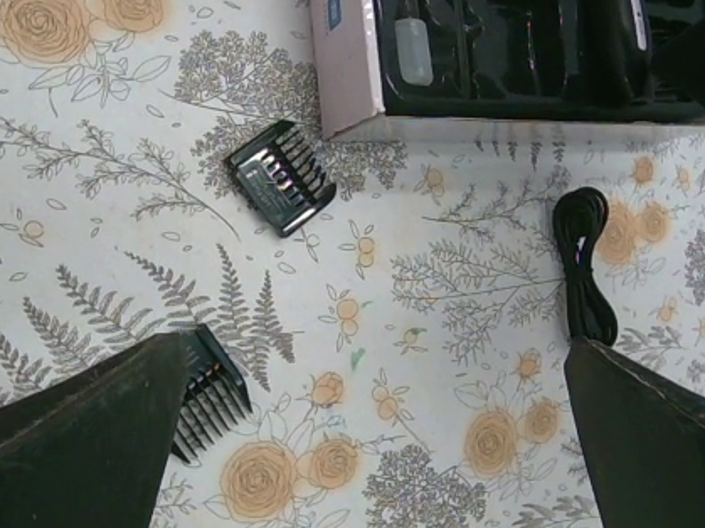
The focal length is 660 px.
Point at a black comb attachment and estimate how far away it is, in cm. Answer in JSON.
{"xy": [278, 172], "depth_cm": 33.2}
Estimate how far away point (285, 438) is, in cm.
33.9
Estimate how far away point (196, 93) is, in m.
0.321
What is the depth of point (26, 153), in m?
0.285
